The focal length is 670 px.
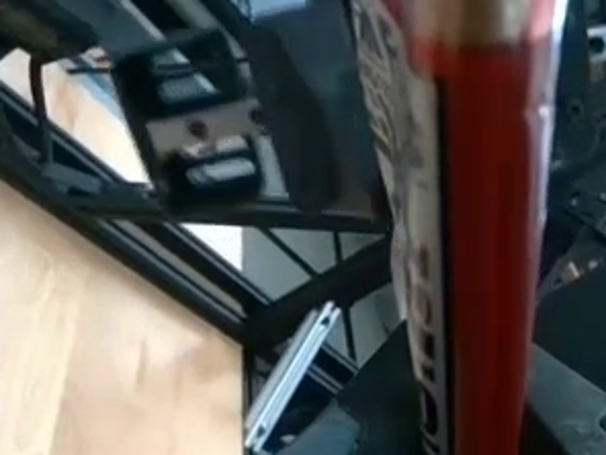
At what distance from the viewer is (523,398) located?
66 millimetres

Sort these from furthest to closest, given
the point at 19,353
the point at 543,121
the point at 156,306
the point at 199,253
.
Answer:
the point at 199,253 > the point at 156,306 > the point at 19,353 > the point at 543,121

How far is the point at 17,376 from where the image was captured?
17.49 inches

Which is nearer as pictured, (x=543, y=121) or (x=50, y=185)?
(x=543, y=121)

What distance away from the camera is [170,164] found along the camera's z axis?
219mm

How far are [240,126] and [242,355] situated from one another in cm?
48.6

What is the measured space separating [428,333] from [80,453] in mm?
441

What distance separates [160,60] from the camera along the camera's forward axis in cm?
21.3

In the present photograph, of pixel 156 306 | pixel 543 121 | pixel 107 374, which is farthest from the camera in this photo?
pixel 156 306

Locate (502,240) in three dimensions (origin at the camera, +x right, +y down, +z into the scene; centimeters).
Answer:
(1.7, 0.1, 5.4)

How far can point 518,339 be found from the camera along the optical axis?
60 millimetres

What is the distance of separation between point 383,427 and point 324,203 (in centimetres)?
12.6

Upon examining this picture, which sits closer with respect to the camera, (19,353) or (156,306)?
(19,353)

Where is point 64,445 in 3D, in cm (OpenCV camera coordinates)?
(-15.1, 14.0, 44.5)

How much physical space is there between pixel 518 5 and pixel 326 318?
0.604 meters

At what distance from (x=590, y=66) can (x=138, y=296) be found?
0.466 metres

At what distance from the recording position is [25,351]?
1.503ft

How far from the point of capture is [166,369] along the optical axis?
56.5 cm

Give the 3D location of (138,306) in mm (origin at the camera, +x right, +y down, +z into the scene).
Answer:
(-135, 66, 578)

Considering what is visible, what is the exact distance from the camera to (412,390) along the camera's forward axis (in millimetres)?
77

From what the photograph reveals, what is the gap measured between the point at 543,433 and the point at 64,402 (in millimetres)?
446

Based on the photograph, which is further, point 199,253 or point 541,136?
point 199,253

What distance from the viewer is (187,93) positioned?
0.214 meters
